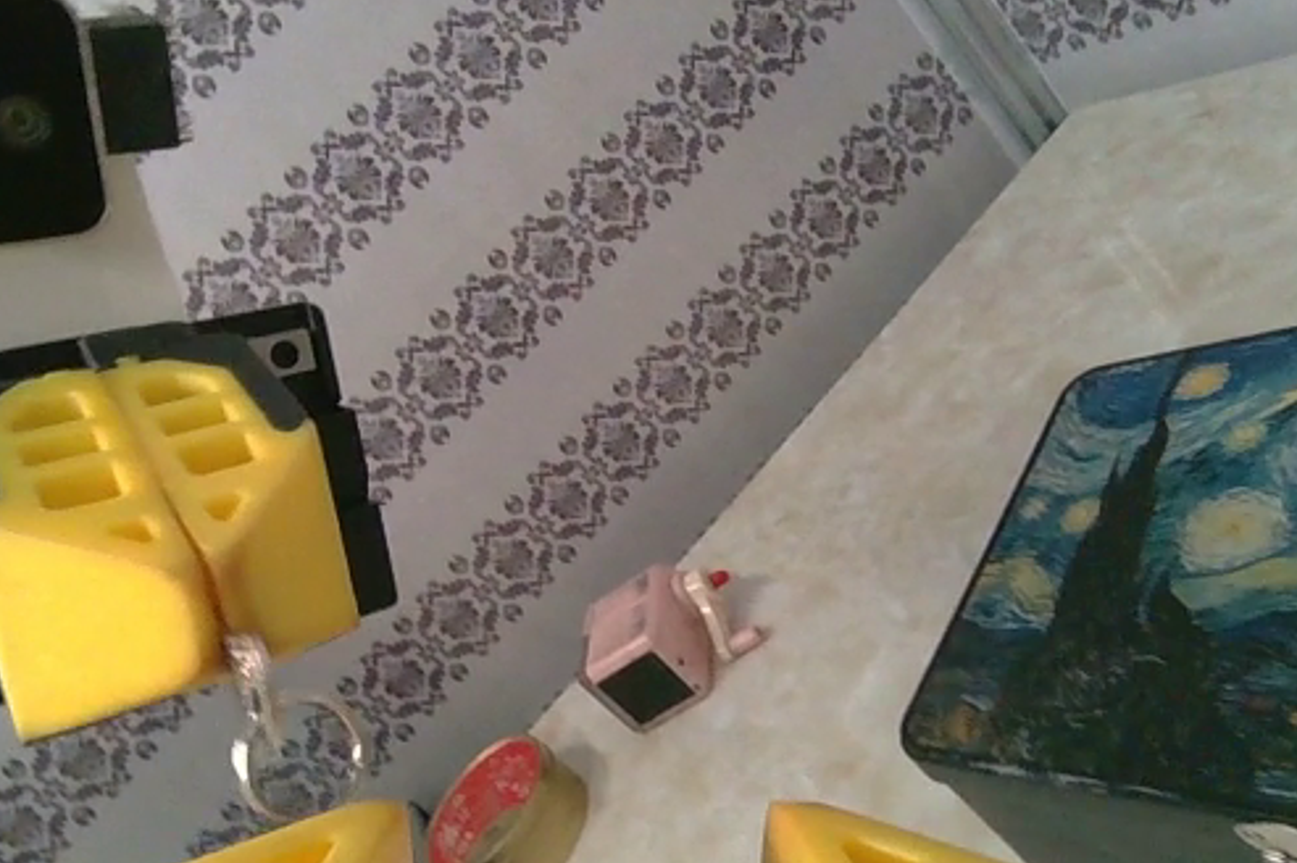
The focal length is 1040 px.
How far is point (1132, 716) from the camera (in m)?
0.283
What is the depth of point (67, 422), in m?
0.154
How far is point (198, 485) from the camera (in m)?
0.142
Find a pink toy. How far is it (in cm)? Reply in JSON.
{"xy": [661, 638], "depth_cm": 58.2}
